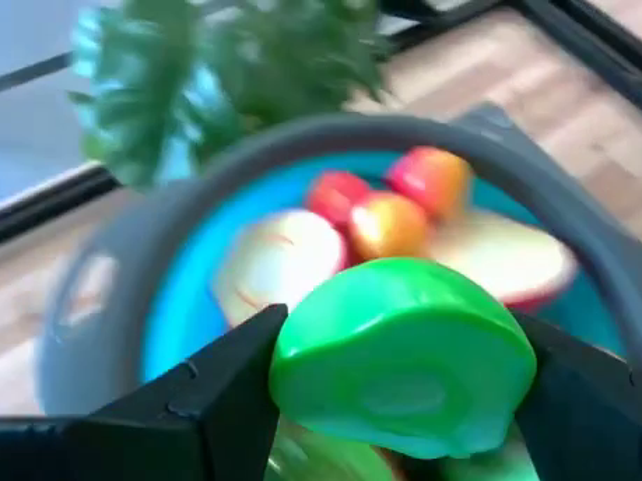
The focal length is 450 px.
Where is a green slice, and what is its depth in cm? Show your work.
Location: (404, 369)
Endpoints: (286, 323), (528, 387)
Size in pixels = sqrt((528 - 286)^2 + (387 - 323)^2) = 250 px
True size: about 4.7 cm
Depth = focal length * true size / size in pixels = 450 * 4.7 / 250 = 8.5 cm
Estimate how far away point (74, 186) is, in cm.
41.0
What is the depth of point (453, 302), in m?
0.076
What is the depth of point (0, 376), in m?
0.344
